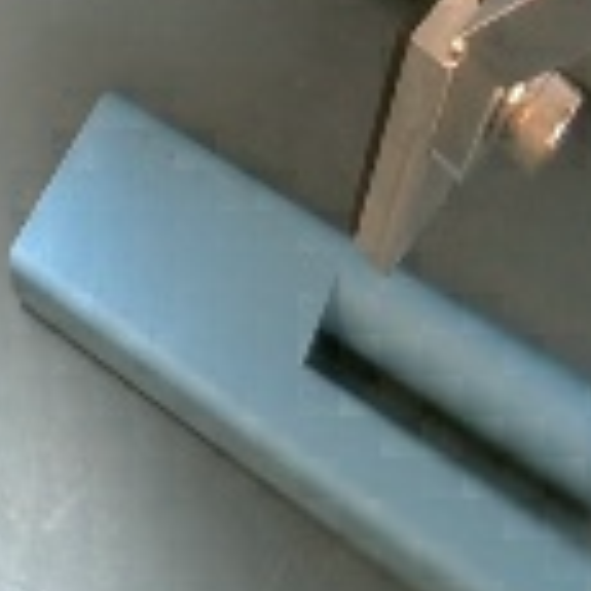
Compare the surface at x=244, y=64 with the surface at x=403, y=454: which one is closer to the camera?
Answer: The surface at x=403, y=454.
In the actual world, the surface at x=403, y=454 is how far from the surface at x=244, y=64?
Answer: 11.0cm.
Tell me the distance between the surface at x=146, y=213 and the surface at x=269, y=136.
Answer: 5.3cm.
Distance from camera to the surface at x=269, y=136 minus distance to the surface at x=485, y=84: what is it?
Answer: 13.5cm.
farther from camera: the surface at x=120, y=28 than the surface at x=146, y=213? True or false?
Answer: True.
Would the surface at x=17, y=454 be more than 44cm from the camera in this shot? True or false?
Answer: False.
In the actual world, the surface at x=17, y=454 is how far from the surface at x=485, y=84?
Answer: 14.0cm.
